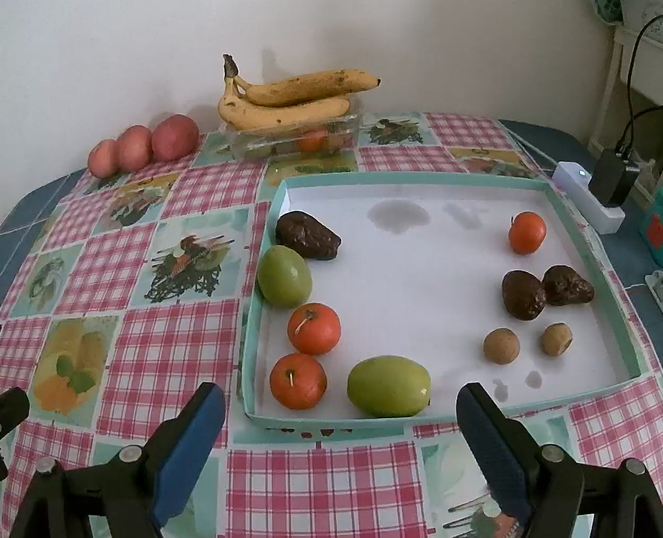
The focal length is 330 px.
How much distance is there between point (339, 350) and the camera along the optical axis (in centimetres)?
22.4

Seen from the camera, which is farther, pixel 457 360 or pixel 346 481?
pixel 457 360

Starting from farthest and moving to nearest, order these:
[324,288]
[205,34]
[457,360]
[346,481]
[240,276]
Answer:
[205,34], [240,276], [324,288], [457,360], [346,481]

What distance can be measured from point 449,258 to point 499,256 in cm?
5.0

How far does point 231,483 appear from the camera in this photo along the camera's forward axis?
168 millimetres

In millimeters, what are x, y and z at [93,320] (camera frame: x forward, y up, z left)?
(263, -46, 240)

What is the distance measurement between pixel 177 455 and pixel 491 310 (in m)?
0.236

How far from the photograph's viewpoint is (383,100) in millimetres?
493

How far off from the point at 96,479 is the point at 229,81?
45.2 cm

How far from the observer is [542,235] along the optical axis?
0.246m

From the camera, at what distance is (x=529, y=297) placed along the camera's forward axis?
8.15 inches

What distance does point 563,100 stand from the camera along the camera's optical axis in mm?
451

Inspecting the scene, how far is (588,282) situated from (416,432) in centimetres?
21.2

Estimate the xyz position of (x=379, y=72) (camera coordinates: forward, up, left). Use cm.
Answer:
(46.0, 32.1, -7.5)

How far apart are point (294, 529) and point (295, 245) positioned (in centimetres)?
20.8

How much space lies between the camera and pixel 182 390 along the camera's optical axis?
0.214m

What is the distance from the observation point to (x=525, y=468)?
56 millimetres

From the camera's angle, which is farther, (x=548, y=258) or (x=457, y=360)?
(x=548, y=258)

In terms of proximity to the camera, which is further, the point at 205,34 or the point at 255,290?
the point at 205,34

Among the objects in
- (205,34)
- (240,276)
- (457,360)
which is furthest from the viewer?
(205,34)

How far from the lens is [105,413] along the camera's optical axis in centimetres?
20.0

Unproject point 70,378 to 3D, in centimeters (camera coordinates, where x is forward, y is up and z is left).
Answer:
(22.0, -9.5, 24.5)

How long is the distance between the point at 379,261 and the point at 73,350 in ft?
1.007
